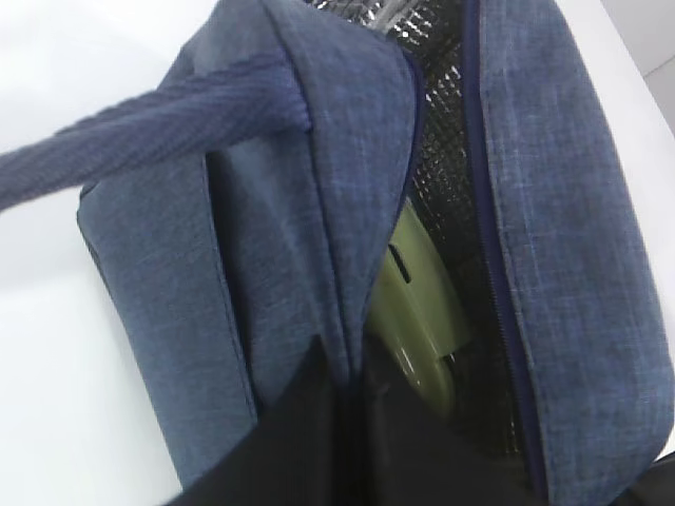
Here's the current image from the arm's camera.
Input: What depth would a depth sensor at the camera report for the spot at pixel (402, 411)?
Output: 84 millimetres
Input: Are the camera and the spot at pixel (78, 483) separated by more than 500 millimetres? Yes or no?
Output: No
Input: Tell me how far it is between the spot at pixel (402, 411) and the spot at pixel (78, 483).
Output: 180 millimetres
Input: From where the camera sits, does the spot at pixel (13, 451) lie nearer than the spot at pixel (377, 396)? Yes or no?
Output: No
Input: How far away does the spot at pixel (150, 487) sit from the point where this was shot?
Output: 216 millimetres
